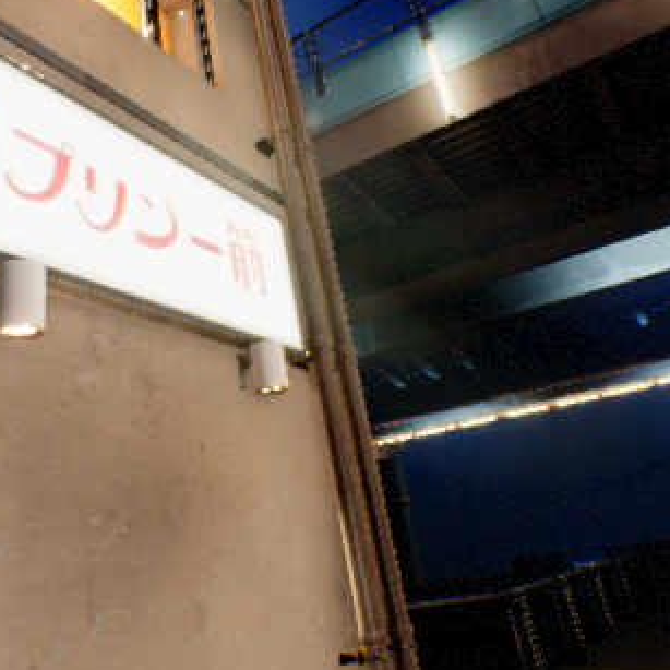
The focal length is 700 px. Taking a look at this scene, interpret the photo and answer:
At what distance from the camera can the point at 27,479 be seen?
3.91 meters

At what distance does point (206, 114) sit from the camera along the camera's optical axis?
695cm

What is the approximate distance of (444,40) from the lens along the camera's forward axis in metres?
14.1

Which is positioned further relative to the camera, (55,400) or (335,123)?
(335,123)

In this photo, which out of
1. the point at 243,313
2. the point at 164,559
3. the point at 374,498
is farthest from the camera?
the point at 374,498

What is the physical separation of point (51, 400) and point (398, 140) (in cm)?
1136

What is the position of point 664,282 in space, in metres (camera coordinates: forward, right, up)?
(21.32, 8.97, 1.68)

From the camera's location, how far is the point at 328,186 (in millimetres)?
15886

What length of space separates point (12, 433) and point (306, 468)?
3342 mm

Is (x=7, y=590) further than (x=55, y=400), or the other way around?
(x=55, y=400)

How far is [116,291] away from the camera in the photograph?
4641mm

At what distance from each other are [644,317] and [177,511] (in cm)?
2917

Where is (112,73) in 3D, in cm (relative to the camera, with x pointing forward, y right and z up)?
(565, -195, 230)

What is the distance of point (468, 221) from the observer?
1699 cm

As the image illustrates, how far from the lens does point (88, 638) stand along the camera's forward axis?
4.06 m

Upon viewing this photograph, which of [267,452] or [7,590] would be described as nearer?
[7,590]

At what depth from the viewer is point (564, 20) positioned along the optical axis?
13039mm

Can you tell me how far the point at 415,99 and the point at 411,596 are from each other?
46.1ft

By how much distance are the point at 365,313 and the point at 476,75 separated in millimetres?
7552

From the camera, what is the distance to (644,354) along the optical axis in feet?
101

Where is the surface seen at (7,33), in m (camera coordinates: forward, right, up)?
(4.59, -2.41, 2.22)

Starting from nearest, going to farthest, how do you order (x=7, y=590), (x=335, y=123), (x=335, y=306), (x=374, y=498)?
(x=7, y=590)
(x=374, y=498)
(x=335, y=306)
(x=335, y=123)

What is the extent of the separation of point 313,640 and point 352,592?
0.57m
